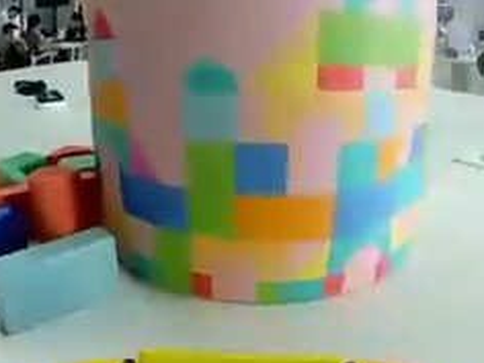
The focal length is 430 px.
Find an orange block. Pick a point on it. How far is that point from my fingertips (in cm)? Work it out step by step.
Where the fingertips would meet: pixel (257, 345), depth ~ 12.8 cm
Orange block: pixel (263, 218), depth ~ 16.9 cm
Forward = object depth - fingertip depth = 16.9 - 12.8 = 4.1 cm
Right of the fingertips ~ 0.5 cm
Down from the fingertips ~ -3.6 cm
Straight-line distance = sqrt(forward**2 + right**2 + down**2) = sqrt(4.1**2 + 0.5**2 + (-3.6)**2) = 5.5 cm
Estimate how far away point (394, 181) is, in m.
0.183
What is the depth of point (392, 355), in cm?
14.8
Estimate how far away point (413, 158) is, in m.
0.192
